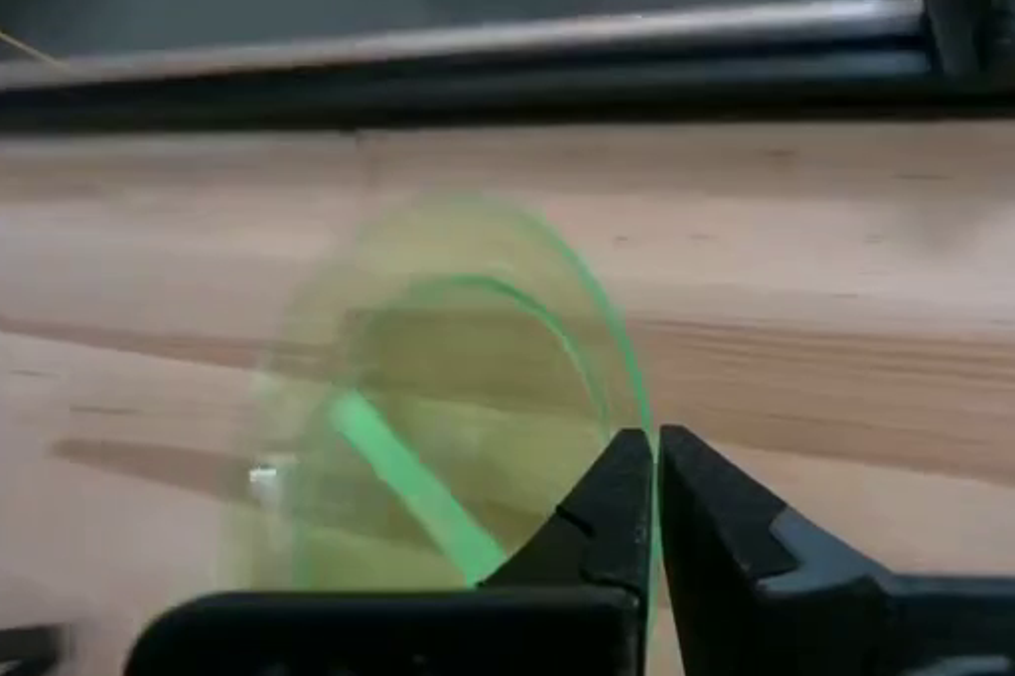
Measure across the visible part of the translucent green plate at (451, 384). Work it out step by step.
Actual span ≈ 14.3 cm
Edge pixels: (243, 564), (581, 262)
Span in pixels = √((581 - 243)² + (564 - 262)²) = 453 px
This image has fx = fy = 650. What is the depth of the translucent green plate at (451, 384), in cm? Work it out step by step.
Distance = focal length × actual span / span in pixels = 650 × 14.3 / 453 = 20.5 cm
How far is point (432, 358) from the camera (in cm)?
20.5
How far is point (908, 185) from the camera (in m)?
0.17
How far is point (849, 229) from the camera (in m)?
0.18
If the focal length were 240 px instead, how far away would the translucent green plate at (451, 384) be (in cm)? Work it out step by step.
Distance = focal length × actual span / span in pixels = 240 × 14.3 / 453 = 7.6 cm
